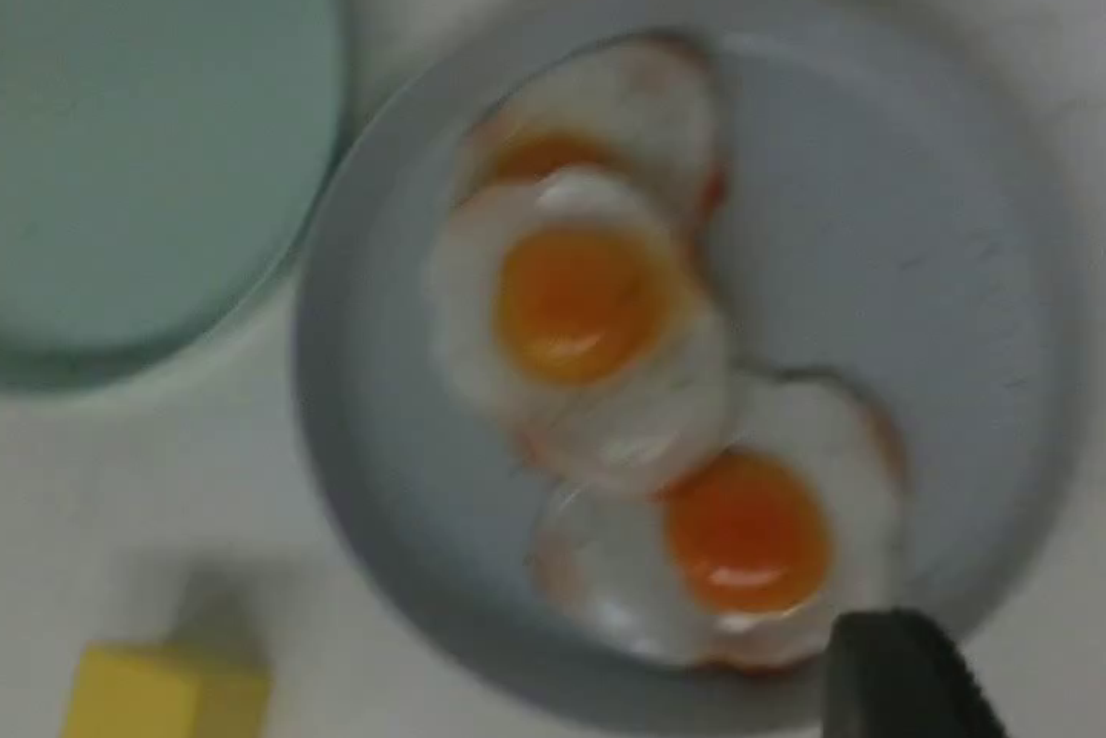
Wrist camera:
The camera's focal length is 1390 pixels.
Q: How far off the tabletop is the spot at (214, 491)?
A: It's 0.0 in up.
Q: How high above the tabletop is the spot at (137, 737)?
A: Its height is 1.4 in.
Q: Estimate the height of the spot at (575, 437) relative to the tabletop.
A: Its height is 0.7 in.
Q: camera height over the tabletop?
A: The camera is at 12.8 in.
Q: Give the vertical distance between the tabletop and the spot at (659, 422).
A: It's 0.7 in up.
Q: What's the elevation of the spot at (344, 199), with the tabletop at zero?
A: It's 0.6 in up.
